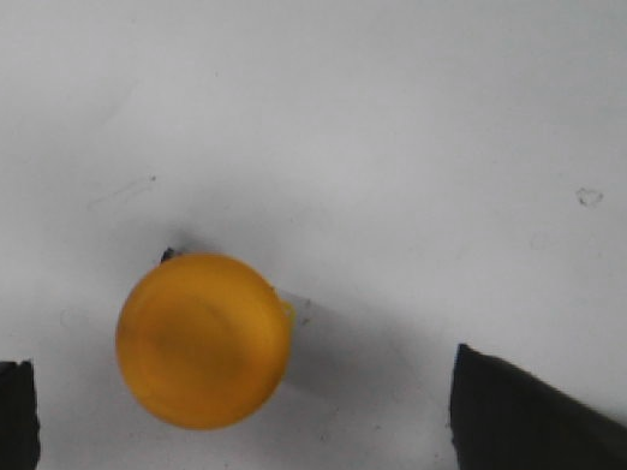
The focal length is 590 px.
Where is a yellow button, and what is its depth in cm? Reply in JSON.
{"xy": [203, 327], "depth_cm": 13.0}
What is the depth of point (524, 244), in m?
0.210
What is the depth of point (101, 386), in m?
0.204
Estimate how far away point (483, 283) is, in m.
0.210
